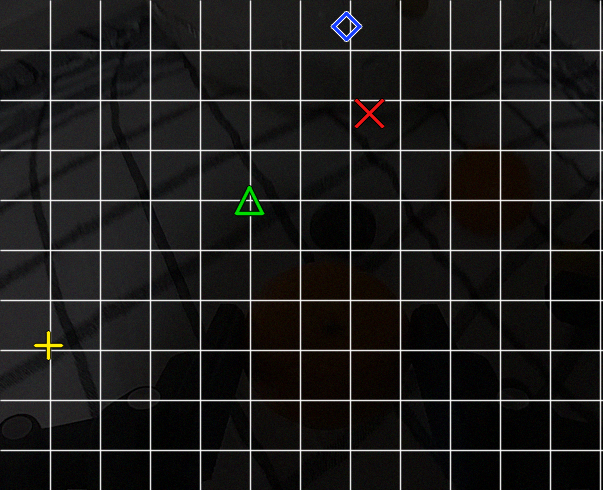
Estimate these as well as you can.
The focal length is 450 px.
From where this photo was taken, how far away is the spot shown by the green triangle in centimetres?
22.8 cm
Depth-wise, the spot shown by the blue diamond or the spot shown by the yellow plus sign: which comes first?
the spot shown by the yellow plus sign
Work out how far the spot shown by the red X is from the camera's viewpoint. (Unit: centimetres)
26.6 cm
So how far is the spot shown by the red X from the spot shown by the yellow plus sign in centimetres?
22.3 cm
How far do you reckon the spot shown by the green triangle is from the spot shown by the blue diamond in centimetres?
18.6 cm
